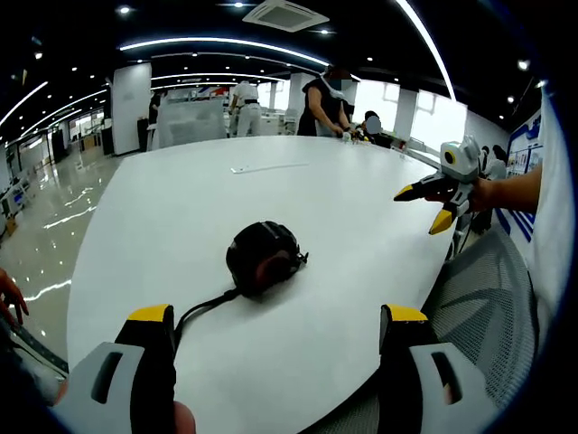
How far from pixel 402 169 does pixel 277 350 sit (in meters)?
1.142

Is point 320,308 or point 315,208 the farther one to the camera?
point 315,208

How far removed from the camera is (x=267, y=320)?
0.659 ft

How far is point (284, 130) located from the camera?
459.8 cm

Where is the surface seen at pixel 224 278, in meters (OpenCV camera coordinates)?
(-0.084, 0.079, 0.245)

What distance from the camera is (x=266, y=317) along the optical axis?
0.668 feet

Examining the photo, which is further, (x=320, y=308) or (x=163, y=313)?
(x=320, y=308)

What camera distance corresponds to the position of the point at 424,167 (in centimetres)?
122.9

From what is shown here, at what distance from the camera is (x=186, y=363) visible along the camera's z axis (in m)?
0.137

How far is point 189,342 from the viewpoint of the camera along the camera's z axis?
0.159 meters

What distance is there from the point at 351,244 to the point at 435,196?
18.8cm

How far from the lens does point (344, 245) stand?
1.086 ft

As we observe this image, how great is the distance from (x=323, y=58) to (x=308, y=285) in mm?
5835

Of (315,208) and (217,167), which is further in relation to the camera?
(217,167)

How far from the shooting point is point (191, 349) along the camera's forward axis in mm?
152

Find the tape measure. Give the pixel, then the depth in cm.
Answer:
(263,258), 19.3 cm

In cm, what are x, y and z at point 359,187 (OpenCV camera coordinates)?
(24.0, -10.5, 58.4)

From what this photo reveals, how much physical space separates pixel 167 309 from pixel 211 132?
46.69 inches
